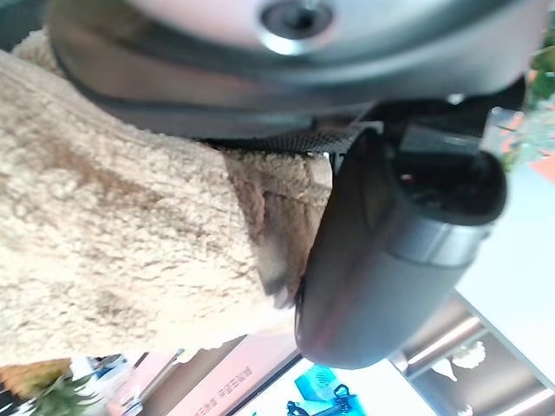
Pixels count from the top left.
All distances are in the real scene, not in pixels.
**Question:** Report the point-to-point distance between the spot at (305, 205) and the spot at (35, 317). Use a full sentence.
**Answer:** Taking depth into account, the spot at (305, 205) and the spot at (35, 317) are 8.5 cm apart.

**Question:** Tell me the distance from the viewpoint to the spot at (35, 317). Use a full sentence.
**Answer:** The spot at (35, 317) appears at a camera distance of 7.4 cm.

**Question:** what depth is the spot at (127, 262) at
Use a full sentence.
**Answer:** The spot at (127, 262) has a depth from the camera of 7.0 cm.

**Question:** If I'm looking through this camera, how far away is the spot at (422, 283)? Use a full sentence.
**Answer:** From the lens, the spot at (422, 283) is about 5.9 cm away.

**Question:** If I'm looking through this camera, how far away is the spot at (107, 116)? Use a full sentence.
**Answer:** The spot at (107, 116) has a depth from the camera of 7.1 cm.

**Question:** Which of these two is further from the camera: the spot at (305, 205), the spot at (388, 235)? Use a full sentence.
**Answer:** For the spot at (305, 205) versus the spot at (388, 235), the deeper object is the spot at (305, 205).

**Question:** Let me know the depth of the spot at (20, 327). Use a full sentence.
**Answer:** The estimated depth of the spot at (20, 327) from the camera is 7.4 cm.

